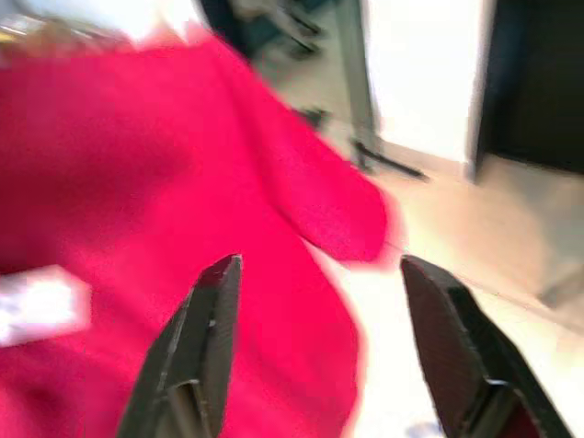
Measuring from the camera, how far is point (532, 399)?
0.207ft

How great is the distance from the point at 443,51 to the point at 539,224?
18.51 inches

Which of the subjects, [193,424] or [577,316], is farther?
[577,316]

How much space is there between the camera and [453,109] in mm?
938

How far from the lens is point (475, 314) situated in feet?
0.256

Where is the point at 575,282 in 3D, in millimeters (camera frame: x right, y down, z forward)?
(610, 136, 796)

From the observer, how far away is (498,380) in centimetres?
6.5

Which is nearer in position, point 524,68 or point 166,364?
point 166,364

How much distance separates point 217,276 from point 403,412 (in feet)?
2.707

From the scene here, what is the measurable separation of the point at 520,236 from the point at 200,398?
0.982m

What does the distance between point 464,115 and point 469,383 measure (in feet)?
3.242

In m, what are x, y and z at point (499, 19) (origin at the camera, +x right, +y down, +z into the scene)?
(0.444, -0.426, 0.784)

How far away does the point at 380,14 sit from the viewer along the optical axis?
3.047 feet

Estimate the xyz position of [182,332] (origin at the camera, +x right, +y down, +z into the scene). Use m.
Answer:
(-0.022, 0.023, 0.075)

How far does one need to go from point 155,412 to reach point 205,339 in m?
0.015

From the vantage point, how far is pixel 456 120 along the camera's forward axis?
0.948 metres

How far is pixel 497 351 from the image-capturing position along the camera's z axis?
2.78 inches

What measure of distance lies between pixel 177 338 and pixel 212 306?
0.033 ft

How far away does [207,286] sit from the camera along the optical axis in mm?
87

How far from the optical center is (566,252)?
0.831m
